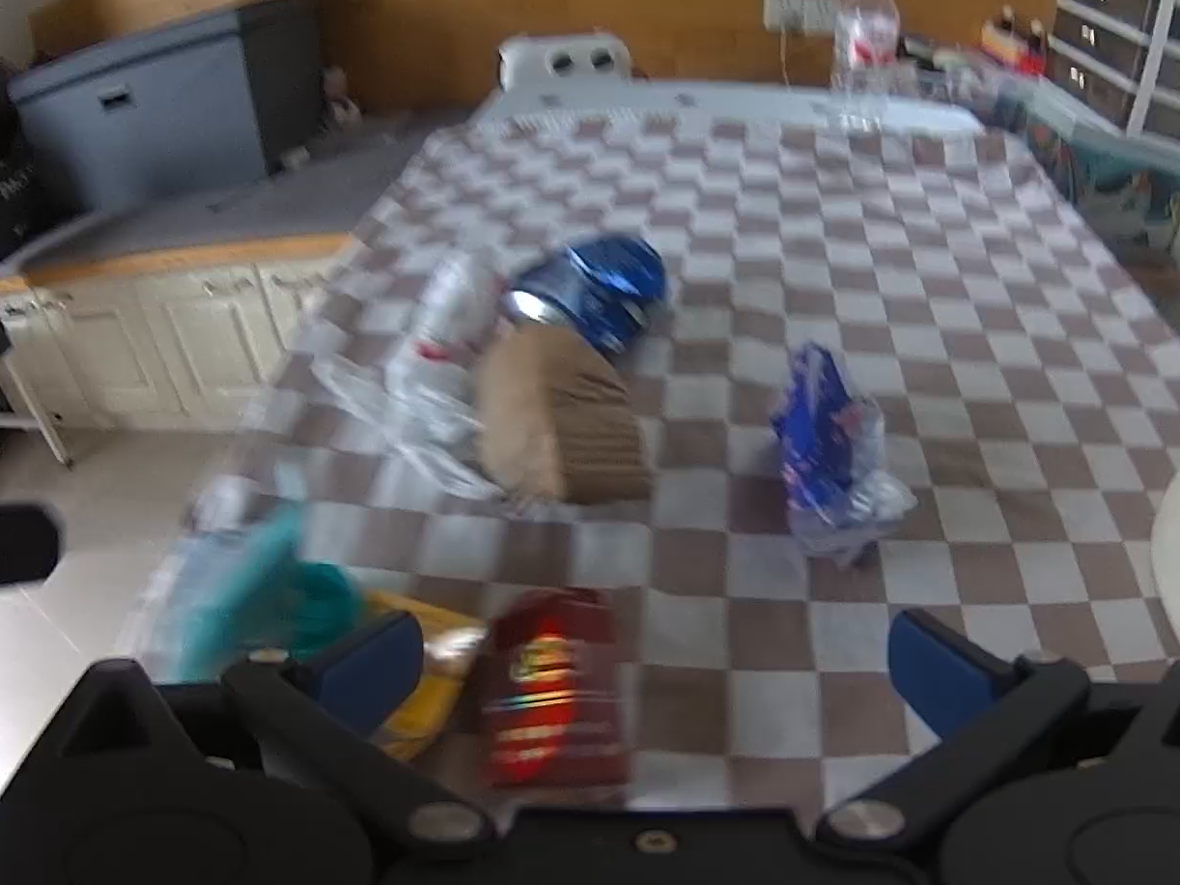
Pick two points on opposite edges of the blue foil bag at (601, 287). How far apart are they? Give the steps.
Real size ~ 7.7 cm
Endpoints: (541, 260), (655, 312)
Size in pixels = sqrt((655 - 541)**2 + (312 - 260)**2) = 125 px
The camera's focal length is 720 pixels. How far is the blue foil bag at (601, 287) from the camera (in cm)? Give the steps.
Distance from the camera = focal length * real size / size in pixels = 720 * 7.7 / 125 = 44.4 cm
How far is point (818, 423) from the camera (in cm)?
31.0
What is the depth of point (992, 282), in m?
0.530
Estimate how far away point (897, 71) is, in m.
1.157
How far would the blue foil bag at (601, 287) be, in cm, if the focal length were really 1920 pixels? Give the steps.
Distance from the camera = focal length * real size / size in pixels = 1920 * 7.7 / 125 = 118.3 cm
